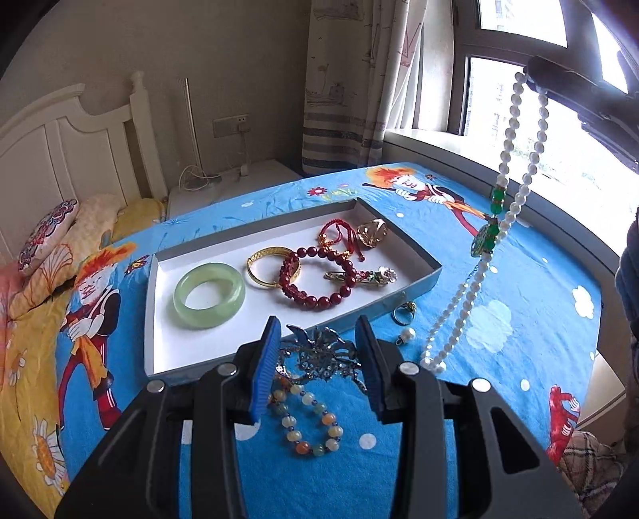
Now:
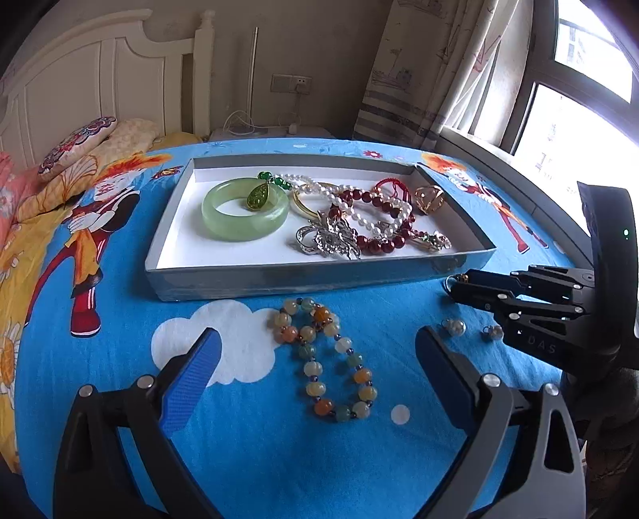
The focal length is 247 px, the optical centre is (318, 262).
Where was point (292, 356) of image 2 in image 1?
[272, 415]
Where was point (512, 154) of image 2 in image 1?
[461, 134]
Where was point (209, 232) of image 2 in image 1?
[185, 324]
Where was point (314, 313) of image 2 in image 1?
[280, 379]
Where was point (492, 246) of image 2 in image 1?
[438, 265]
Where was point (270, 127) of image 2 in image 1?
[223, 174]
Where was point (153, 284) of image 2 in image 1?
hidden
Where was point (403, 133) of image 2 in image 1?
[350, 146]
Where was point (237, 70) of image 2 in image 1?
[178, 125]
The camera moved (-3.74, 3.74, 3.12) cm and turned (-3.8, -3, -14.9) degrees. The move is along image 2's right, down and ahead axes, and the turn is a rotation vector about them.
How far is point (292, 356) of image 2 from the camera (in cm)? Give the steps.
Match in image 1: (272, 415)
Lens distortion: too large to triangulate
Estimated depth ≈ 13.5 cm
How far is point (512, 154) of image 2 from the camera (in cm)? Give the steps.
Match in image 1: (461, 134)
Lens distortion: too large to triangulate
Estimated depth ≈ 71.3 cm
